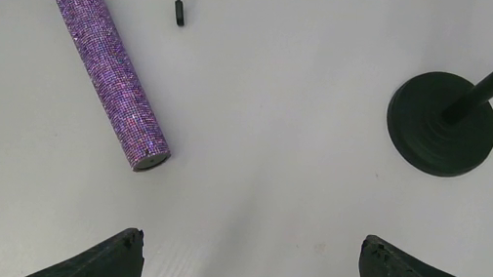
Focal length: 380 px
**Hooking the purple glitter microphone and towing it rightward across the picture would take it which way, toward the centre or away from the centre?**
toward the centre

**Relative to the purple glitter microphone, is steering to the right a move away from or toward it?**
away from

